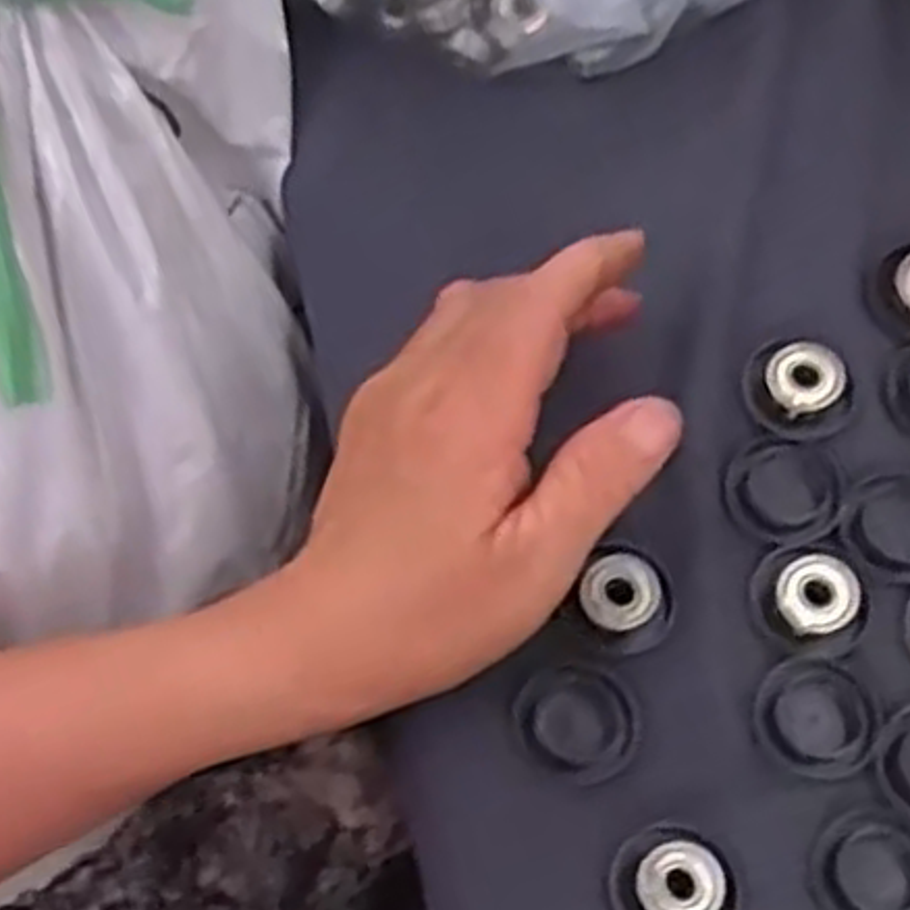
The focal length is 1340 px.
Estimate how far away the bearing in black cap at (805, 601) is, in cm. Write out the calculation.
Endpoints: (756, 601), (867, 601)
Actual size ≈ 3.1 cm
Size in the image = 867 − 756 = 111 px
Depth = focal length × actual size ÷ size in the image = 1340 × 3.1 ÷ 111 = 37.4 cm
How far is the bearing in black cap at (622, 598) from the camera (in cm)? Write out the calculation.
Endpoints: (623, 548), (623, 648)
Actual size ≈ 2.9 cm
Size in the image = 648 − 548 = 100 px
Depth = focal length × actual size ÷ size in the image = 1340 × 2.9 ÷ 100 = 38.9 cm
